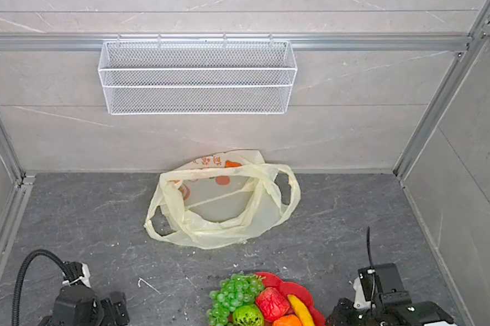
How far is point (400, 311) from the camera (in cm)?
60.7
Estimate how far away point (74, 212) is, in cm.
114.2
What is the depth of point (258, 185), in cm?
109.0
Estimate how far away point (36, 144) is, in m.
1.19
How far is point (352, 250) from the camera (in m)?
1.05
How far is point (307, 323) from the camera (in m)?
0.86
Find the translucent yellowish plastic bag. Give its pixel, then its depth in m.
(225, 198), 1.161 m
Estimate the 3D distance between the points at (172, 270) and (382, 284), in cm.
50.7
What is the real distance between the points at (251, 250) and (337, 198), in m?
0.32
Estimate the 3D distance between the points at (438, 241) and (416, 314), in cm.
61.9
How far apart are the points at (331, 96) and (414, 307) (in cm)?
63.4
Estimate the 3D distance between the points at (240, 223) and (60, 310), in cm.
56.0
